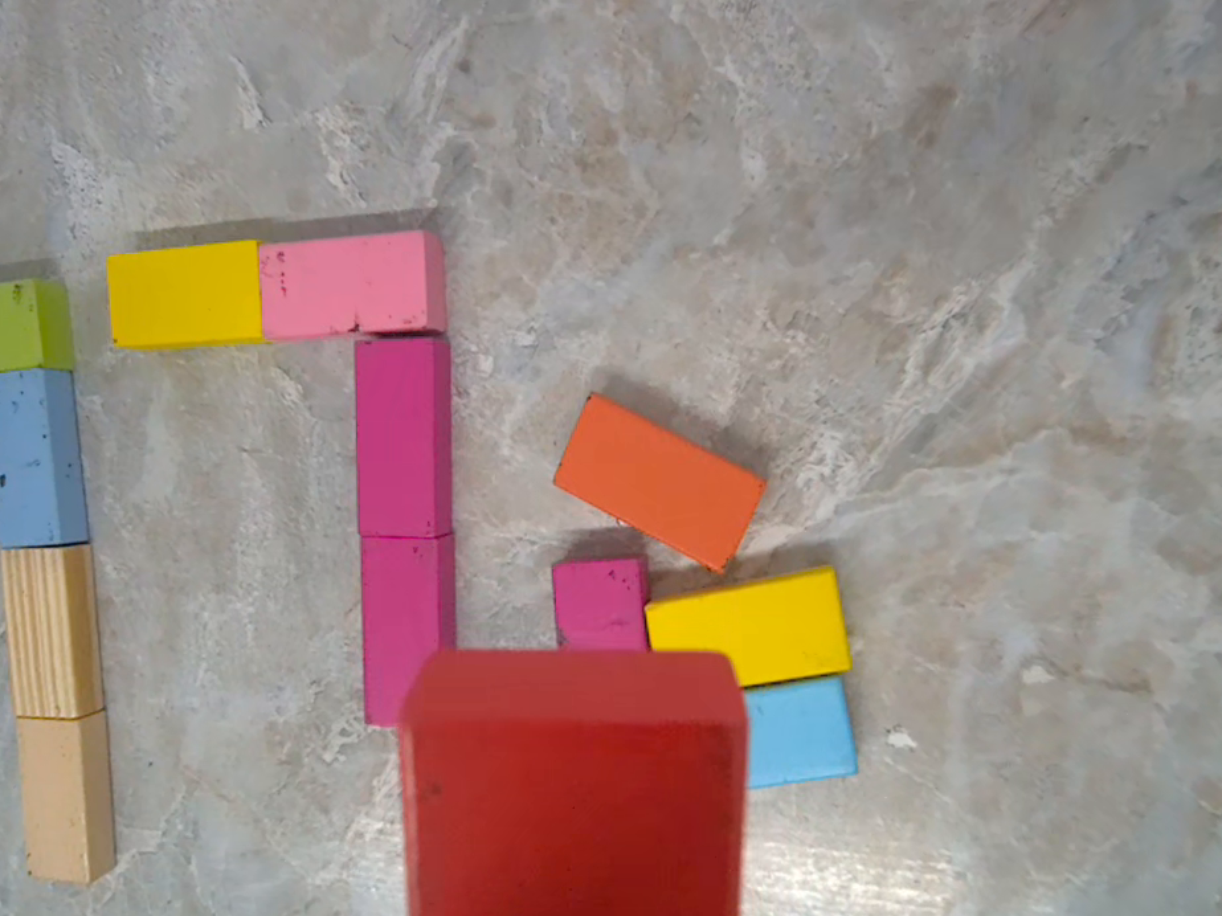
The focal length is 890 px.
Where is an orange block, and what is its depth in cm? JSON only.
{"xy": [644, 474], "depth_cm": 27.7}
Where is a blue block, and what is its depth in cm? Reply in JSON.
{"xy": [33, 446], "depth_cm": 32.9}
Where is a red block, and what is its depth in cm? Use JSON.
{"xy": [572, 760], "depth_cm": 7.2}
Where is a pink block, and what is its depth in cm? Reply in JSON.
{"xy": [405, 573], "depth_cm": 29.8}
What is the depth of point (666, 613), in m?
0.277
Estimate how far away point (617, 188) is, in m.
0.291
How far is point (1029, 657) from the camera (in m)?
0.272
